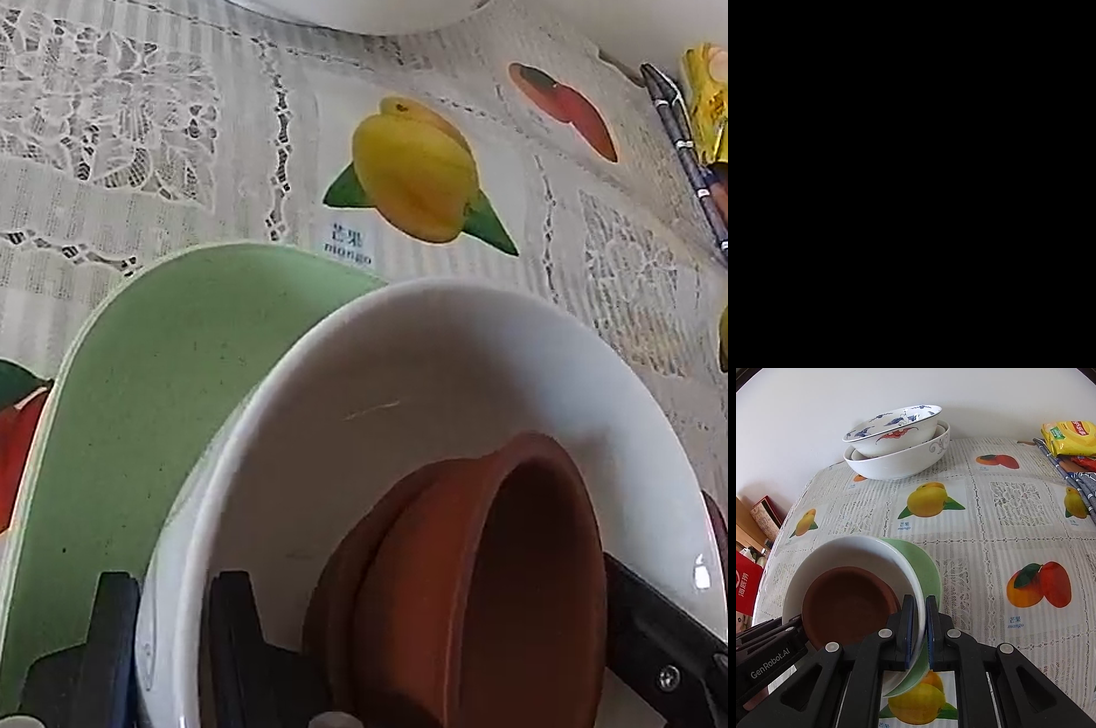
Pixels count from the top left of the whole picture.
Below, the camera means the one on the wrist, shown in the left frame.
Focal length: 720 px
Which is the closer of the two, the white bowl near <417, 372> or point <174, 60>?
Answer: the white bowl near <417, 372>
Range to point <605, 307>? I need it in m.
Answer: 0.296 m
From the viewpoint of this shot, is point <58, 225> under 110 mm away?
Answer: no
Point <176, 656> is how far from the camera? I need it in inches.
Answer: 2.7 in
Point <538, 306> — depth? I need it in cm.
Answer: 13.0 cm
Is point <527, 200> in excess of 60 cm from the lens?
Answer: no
